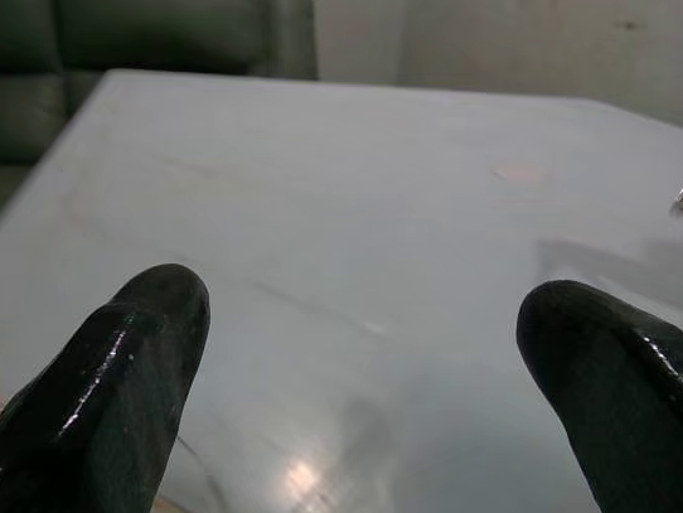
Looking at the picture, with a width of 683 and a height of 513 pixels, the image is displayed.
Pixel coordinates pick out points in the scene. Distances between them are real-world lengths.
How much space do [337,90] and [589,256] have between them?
50.4 centimetres

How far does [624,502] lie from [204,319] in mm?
75

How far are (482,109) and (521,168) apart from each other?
10.72 inches

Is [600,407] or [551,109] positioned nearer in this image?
[600,407]

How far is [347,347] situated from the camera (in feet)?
0.745

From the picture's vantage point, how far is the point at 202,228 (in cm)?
31.3

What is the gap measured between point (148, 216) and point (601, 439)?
29.8cm

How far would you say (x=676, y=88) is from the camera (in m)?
0.864

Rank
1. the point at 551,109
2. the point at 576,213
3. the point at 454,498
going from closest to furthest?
1. the point at 454,498
2. the point at 576,213
3. the point at 551,109

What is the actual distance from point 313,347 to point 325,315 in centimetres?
2.4

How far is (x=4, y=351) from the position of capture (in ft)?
0.671

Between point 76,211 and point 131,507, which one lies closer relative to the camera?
point 131,507

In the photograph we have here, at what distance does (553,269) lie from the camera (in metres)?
0.308

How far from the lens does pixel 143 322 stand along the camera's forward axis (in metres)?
0.074

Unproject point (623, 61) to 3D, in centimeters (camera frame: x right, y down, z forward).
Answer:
(51.3, -35.7, 93.4)

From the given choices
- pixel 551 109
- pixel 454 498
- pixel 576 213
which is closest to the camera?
pixel 454 498

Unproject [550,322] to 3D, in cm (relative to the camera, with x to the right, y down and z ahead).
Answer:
(3.7, 1.2, 9.3)

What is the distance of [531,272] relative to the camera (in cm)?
30.1

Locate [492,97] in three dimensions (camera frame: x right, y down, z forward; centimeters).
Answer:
(22.7, -24.0, 77.2)

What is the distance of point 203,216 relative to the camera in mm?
329

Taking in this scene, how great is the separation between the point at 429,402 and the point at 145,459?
0.480ft

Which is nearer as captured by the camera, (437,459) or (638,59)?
(437,459)

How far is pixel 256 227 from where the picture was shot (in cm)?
32.0
